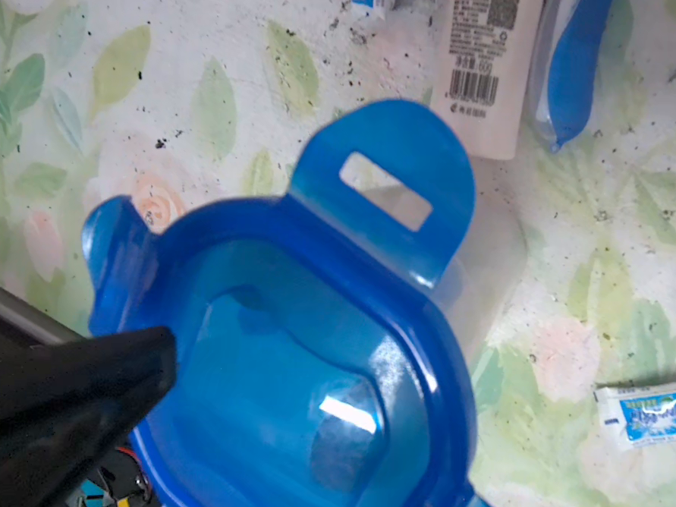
Checking: how far is the surface at 605,197 from the surface at 661,483? Use mm. -> 128 mm
What is the depth value of the surface at 598,131? Use mm. -> 195 mm
Which is closer to where the photo was taken from, the surface at 486,323 or the surface at 480,134? -> the surface at 480,134
If you measured from the camera, would the surface at 605,197 or the surface at 370,64 be closer? -> the surface at 605,197
Can you measure the surface at 482,413 to the surface at 486,323? Use mm. -> 46 mm
distance camera the surface at 661,483
Use mm. -> 209 mm
